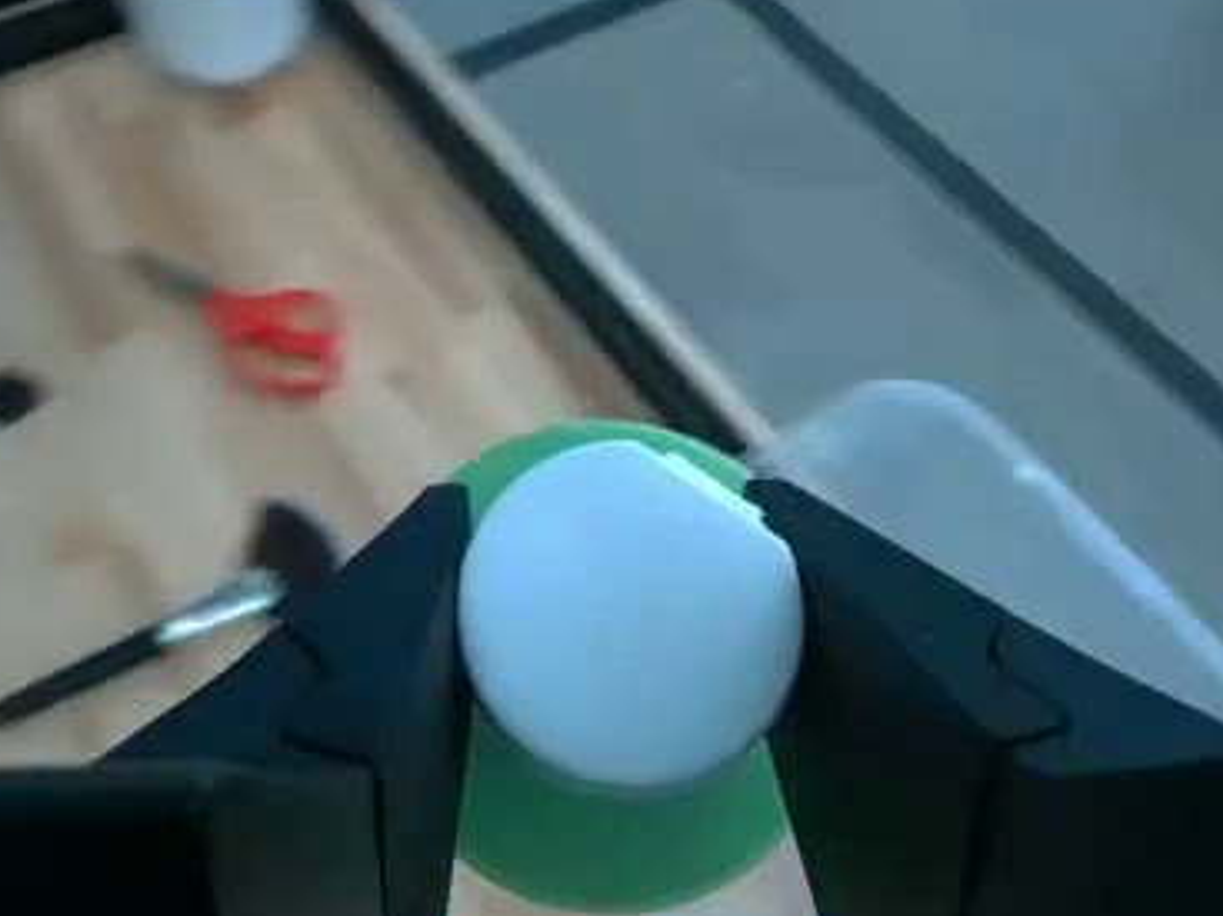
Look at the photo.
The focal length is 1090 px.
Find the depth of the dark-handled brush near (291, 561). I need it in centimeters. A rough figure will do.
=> about 46 centimeters
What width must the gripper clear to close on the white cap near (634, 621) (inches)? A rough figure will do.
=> about 1 inch
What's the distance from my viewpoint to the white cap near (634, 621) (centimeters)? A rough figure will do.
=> about 8 centimeters
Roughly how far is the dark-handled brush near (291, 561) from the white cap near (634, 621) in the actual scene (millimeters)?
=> about 395 millimeters
